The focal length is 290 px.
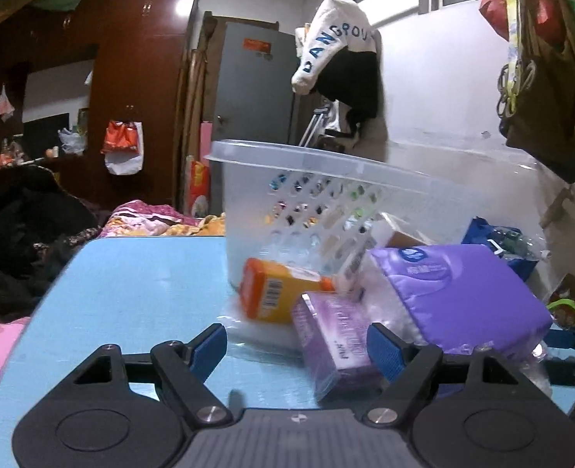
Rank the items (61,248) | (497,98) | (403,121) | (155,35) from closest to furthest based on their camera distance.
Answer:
(497,98) < (61,248) < (403,121) < (155,35)

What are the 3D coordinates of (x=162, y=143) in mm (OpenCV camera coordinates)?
(-1009, -748, 2103)

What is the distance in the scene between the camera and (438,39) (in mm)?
901

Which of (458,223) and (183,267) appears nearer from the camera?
(458,223)

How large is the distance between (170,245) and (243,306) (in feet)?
0.581

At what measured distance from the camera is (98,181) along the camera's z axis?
2021 mm

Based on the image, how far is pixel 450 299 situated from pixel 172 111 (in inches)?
93.98

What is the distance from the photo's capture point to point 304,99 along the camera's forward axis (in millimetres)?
2586

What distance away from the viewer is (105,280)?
24.0cm

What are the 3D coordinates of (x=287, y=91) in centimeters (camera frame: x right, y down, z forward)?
(-1.1, -137.4, 254.8)

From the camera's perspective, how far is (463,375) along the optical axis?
77 millimetres

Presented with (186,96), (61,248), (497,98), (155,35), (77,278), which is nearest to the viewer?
(77,278)

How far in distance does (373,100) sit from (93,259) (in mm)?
1423

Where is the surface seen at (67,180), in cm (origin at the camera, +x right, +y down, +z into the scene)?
(-188.3, -51.1, 191.9)

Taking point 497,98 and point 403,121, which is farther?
point 403,121

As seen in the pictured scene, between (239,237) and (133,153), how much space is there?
2219 millimetres

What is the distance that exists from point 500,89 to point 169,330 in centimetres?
91.6

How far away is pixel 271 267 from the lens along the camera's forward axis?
205mm

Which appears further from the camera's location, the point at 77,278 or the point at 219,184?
the point at 219,184

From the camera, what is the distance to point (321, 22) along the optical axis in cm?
109.3

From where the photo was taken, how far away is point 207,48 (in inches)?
92.19

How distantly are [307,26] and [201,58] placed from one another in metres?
1.324

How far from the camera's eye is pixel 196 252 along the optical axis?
330 mm
